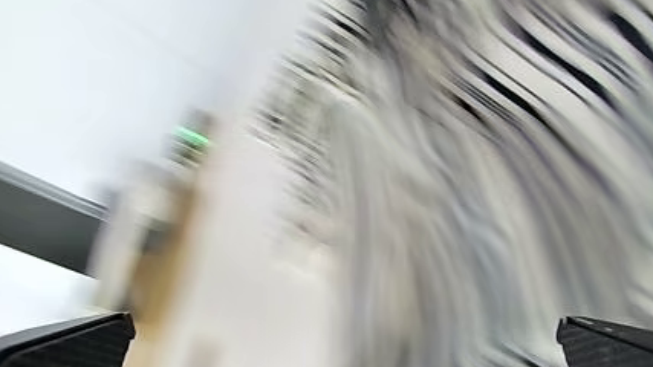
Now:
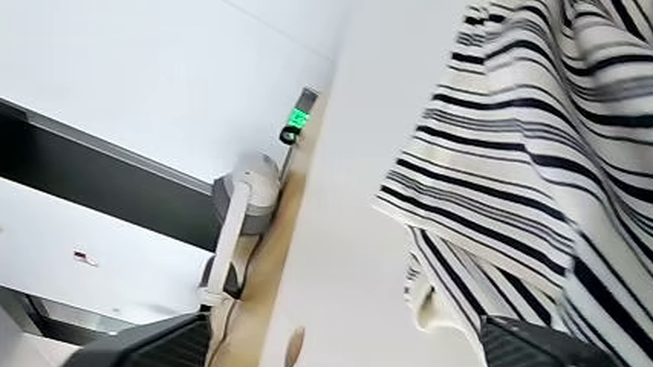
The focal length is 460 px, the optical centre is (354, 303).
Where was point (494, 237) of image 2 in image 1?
moved
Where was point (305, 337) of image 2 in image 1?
[216, 348]
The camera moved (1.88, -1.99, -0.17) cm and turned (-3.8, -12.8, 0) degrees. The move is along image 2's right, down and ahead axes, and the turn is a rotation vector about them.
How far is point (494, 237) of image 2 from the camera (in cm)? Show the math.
Same point in image 1: it moved, so can't triangulate
Depth ≈ 19.2 cm
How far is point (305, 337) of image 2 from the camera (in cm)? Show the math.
Same point in image 1: (216, 348)
Lens distortion: small
With the camera's turn undone = (216, 348) rotated by (3.8, 12.8, 0) degrees = (323, 316)
Shift in y = 316 − 337 = -21 px
Pixels from centre = 316 − 303 = 13 px
Depth = (focal length × move down − pixels from centre × move ahead) / shift = (460 × (-1.99) − 13 × (-0.17)) / (-21) = (-915.4 − (-2.21)) / (-21) = -913.19 / (-21) = 43.5 cm
